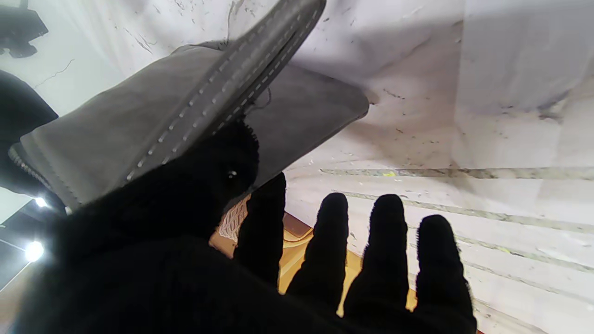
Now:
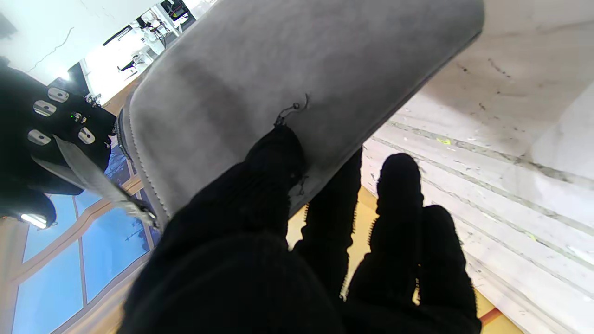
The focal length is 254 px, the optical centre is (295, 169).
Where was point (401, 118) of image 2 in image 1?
[349, 163]
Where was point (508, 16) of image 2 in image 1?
[379, 52]
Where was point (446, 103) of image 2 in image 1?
[374, 138]
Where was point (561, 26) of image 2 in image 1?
[415, 48]
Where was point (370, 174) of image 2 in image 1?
hidden
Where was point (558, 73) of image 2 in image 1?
[433, 84]
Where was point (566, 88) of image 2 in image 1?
[444, 94]
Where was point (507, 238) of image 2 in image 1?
[488, 261]
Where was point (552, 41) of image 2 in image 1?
[415, 61]
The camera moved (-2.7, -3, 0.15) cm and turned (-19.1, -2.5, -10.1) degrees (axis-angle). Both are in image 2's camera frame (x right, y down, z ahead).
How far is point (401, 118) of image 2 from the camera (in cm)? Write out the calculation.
Same point in image 1: (349, 163)
Lens distortion: small
With the camera's turn undone = (349, 163) rotated by (19.1, 2.5, 10.1) degrees = (372, 86)
Disparity in y = 86 − 118 = -32 px
Pixels from centre = 86 − 169 = -83 px
Depth = (focal length × move down − pixels from centre × move ahead) / disparity = (254 × (-3) − (-83) × 0.15) / (-32) = (-762 − (-12.45)) / (-32) = -749.55 / (-32) = 23.4 cm
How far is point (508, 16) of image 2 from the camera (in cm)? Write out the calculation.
Same point in image 1: (379, 52)
Lens distortion: small
With the camera's turn undone = (379, 52) rotated by (19.1, 2.5, 10.1) degrees = (447, -54)
Disparity in y = -54 − 16 = -70 px
Pixels from centre = -54 − 169 = -223 px
Depth = (focal length × move down − pixels from centre × move ahead) / disparity = (254 × (-3) − (-223) × 0.15) / (-70) = (-762 − (-33.45)) / (-70) = -728.55 / (-70) = 10.4 cm
